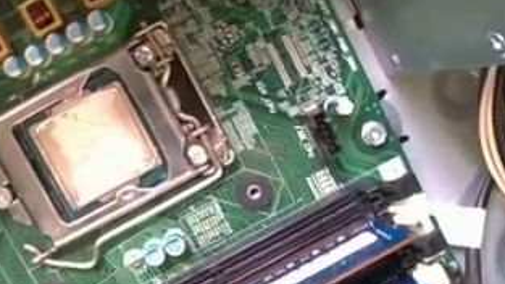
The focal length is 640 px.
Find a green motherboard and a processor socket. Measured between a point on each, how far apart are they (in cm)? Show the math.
Green motherboard: at (49, 71), depth ≈ 20.0 cm
Processor socket: at (118, 141), depth ≈ 20.1 cm
Offset across the image ≈ 3.1 cm
Depth offset = 20.1 - 20.0 = 0.1 cm
Straight-line distance = √(offset across the image² + depth offset²) = √(3.1² + 0.1²) = 3.1 cm
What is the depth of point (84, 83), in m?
0.199
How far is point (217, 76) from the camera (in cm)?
20.5
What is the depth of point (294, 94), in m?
0.206
